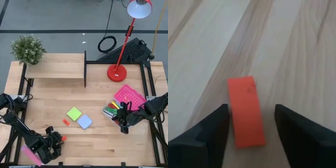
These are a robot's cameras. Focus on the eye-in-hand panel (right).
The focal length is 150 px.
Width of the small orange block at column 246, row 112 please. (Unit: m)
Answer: 0.018
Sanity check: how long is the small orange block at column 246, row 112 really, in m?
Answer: 0.045
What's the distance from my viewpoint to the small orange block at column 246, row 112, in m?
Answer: 0.097
